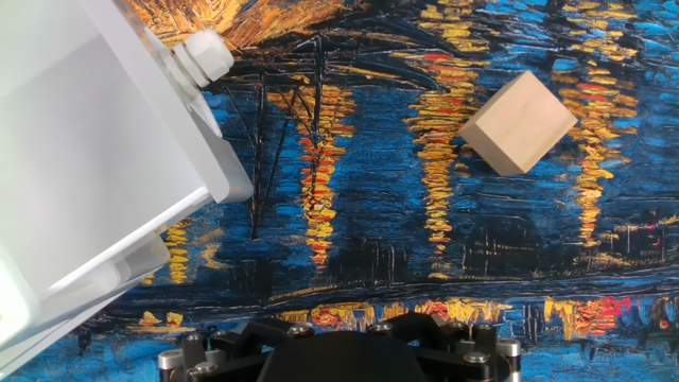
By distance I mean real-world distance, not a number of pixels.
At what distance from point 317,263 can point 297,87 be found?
168 mm

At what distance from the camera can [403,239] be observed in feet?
1.495

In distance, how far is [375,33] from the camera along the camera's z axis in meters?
0.452

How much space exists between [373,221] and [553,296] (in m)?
0.186

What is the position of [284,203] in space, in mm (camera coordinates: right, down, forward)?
(-56, 5, 453)

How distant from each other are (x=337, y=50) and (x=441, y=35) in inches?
3.89

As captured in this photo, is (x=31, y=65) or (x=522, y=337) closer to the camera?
(x=31, y=65)

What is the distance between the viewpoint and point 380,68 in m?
0.453

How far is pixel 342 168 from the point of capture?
0.454 m

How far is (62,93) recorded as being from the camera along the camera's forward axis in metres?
0.342

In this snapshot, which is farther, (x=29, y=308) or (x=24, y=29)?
(x=24, y=29)

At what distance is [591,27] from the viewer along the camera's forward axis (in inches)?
17.88

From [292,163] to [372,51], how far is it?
13.0 centimetres

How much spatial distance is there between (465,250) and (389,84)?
6.84 inches

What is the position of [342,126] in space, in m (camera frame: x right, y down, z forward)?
(-0.001, -0.068, 0.454)

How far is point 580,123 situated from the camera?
457mm

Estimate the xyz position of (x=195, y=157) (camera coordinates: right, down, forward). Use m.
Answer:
(-0.080, -0.022, 0.261)

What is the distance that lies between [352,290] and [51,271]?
0.811 ft

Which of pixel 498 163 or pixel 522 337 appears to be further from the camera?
pixel 522 337

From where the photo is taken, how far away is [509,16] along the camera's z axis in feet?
1.485

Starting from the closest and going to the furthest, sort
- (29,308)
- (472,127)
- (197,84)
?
(29,308), (197,84), (472,127)

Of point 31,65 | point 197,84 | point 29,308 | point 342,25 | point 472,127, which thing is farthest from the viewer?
point 342,25

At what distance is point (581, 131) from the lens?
1.499 feet
